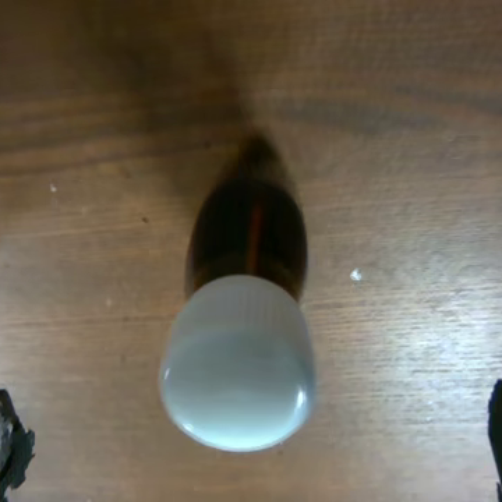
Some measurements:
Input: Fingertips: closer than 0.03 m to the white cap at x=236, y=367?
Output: yes
